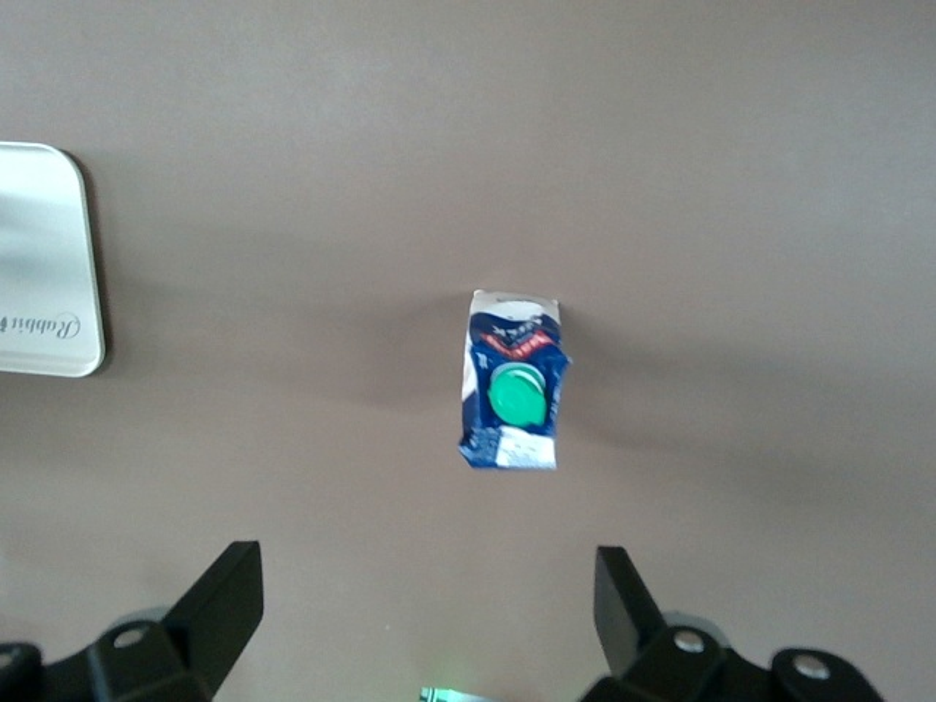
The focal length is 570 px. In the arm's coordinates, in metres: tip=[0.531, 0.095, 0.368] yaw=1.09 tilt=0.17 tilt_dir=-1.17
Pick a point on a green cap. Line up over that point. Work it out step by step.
Green cap: pixel (518, 386)
Where the gripper would land: (482, 382)
Offset right in the picture: about 0.022 m
Offset up in the picture: about 0.001 m
Picture right, in the arm's axes = (cos(yaw), sin(yaw)) = (cos(1.09), sin(1.09)) = (0.462, 0.887)
Picture up, in the arm's axes = (-sin(yaw), cos(yaw)) = (-0.887, 0.462)
Move = offset right * picture right + offset up * picture up = 0.022 * (0.462, 0.887) + 0.001 * (-0.887, 0.462) = (0.009, 0.020) m
Goal = tip + move = (0.531, 0.095) + (0.009, 0.020) = (0.540, 0.115) m
Distance to move = sqrt(0.009^2 + 0.020^2) = 0.022 m
Lined up before the move (within 0.02 m)? 0.022 >= 0.02, so no
